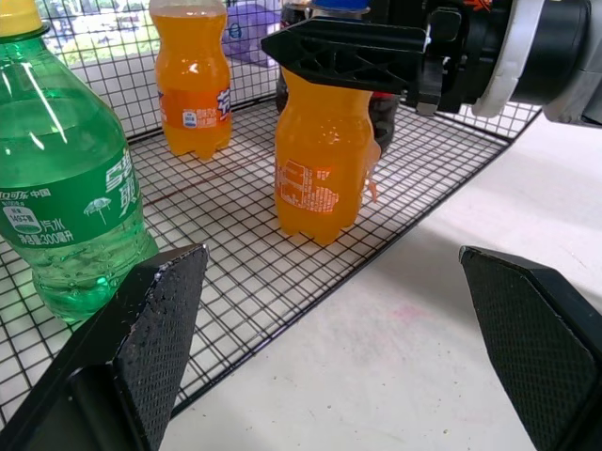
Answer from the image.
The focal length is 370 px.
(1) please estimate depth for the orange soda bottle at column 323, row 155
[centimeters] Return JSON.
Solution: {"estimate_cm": 21.5}
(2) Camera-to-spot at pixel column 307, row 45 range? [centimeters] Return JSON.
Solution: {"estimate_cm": 15.5}
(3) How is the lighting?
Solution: Bright and even
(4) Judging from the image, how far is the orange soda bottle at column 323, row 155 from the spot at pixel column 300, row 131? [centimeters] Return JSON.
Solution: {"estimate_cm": 1.9}
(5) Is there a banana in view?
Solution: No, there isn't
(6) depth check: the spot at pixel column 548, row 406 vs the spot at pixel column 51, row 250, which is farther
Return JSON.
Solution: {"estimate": "spot at pixel column 51, row 250"}
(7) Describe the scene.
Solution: Several plastic drink bottles, including green and orange ones, stand on a black wire mesh rack over a white surface. Another robotic gripper reaches in from the upper right by an orange bottle. The black jaws of the camera's own gripper show at the lower left and right.
